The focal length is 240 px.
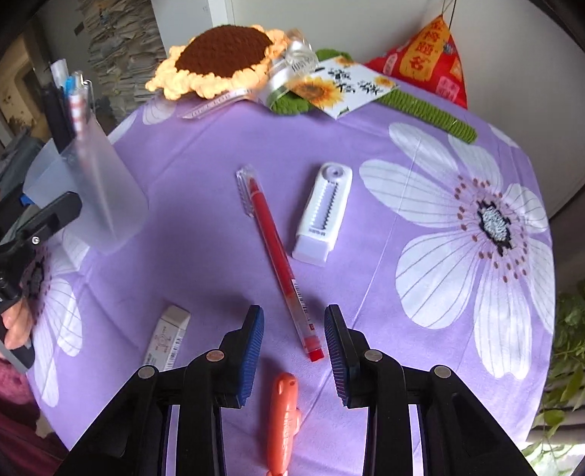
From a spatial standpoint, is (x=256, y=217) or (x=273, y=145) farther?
(x=273, y=145)

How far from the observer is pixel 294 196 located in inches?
6.67

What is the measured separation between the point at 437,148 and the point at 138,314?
0.299 metres

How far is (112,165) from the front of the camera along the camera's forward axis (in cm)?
12.4

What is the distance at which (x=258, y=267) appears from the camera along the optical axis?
144mm

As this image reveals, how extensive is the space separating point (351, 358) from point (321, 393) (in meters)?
0.054

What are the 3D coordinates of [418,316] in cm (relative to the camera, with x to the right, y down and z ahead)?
(7.9, 4.8, 12.5)

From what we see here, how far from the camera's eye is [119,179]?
13.5cm

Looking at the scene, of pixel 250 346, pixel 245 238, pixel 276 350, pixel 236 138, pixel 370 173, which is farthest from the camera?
pixel 236 138

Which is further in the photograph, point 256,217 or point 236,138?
point 236,138

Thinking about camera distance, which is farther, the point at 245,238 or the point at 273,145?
the point at 273,145

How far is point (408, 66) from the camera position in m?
0.283

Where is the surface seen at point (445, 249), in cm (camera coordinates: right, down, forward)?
(11.2, 0.7, 14.6)

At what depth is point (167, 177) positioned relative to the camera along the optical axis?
0.187 m

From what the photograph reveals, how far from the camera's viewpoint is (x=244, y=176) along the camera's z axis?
7.06 inches

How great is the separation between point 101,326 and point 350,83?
317mm

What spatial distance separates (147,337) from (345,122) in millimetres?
248

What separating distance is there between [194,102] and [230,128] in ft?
0.332

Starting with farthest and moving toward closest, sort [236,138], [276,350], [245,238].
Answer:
[236,138]
[245,238]
[276,350]

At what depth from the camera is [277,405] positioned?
0.317 feet

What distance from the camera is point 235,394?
2.43 inches

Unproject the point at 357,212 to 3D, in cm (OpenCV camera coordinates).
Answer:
(4.6, -1.8, 16.2)

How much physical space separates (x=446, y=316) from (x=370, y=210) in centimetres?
9.2
